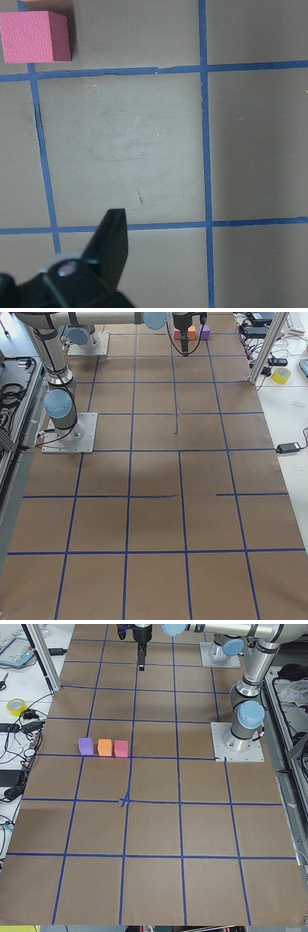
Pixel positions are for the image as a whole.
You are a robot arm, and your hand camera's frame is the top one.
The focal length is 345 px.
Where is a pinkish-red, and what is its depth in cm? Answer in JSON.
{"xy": [34, 36], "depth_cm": 41.4}
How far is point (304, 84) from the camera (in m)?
0.49
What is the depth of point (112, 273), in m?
0.12
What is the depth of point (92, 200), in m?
0.53
